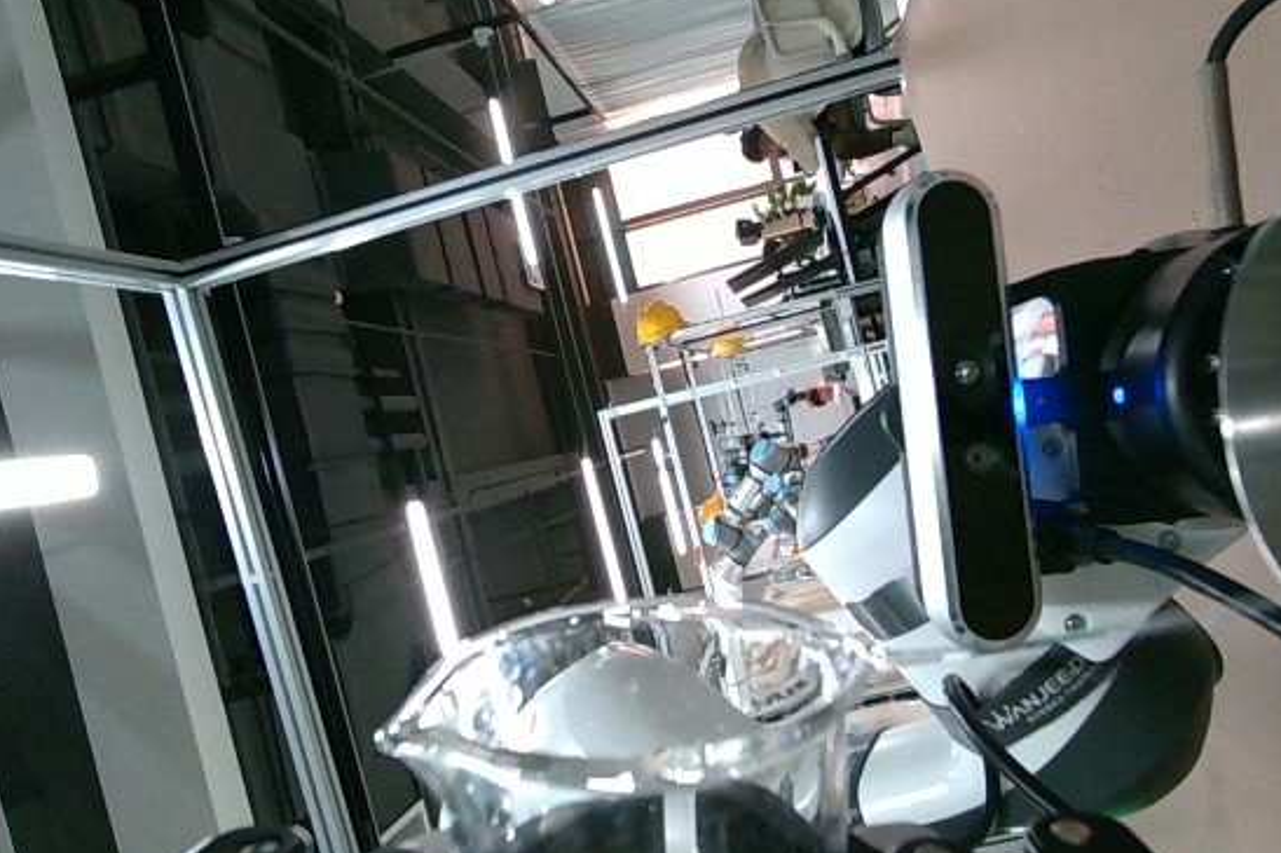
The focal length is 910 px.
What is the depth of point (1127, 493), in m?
0.189
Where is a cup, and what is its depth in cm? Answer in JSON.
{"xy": [631, 762], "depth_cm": 9.8}
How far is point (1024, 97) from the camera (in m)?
0.759
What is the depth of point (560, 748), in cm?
11.9
